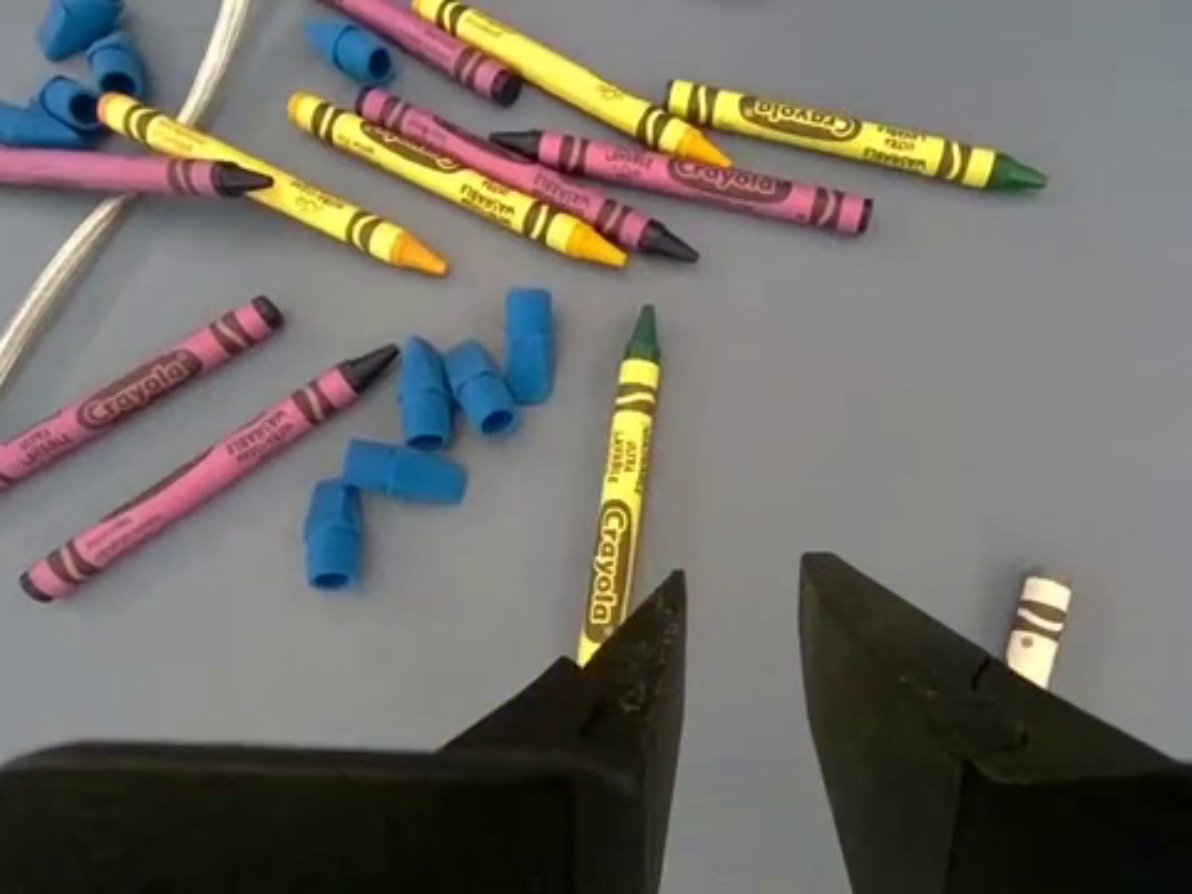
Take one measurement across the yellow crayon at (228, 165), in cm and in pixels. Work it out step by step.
Actual size ≈ 9.2 cm
Opposite edges: (101, 105), (446, 270)
Apparent size = sqrt((446 - 101)^2 + (270 - 105)^2) = 382 px
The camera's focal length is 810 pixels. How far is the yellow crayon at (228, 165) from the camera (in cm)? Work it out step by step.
Depth = focal length * actual size / apparent size = 810 * 9.2 / 382 = 19.5 cm
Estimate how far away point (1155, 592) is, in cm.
16.6
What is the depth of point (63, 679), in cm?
16.8
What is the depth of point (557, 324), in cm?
18.5
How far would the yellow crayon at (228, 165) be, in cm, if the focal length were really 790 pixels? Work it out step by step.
Depth = focal length * actual size / apparent size = 790 * 9.2 / 382 = 19.0 cm
